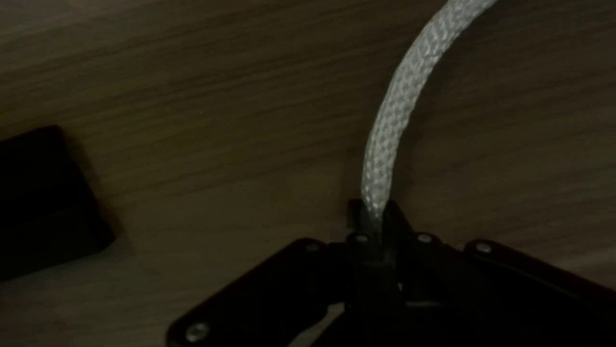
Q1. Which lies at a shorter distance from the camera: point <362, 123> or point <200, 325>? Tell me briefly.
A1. In the depth comparison of point <362, 123> and point <200, 325>, the closer one is point <200, 325>.

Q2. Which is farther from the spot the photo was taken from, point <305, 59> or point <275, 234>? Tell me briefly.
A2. Between point <305, 59> and point <275, 234>, the one lying at greater depth is point <275, 234>.

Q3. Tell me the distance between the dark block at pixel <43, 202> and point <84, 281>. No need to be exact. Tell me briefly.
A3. The estimated distance from point <84, 281> to the dark block at pixel <43, 202> is 2 inches.

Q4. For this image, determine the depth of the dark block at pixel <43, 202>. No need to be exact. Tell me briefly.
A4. Measured from the camera, the dark block at pixel <43, 202> is 7 inches away.

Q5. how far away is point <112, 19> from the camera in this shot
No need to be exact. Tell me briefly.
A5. Point <112, 19> sits 6 inches from the camera.

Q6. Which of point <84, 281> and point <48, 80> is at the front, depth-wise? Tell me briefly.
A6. Between point <84, 281> and point <48, 80>, the one that comes first in depth is point <48, 80>.

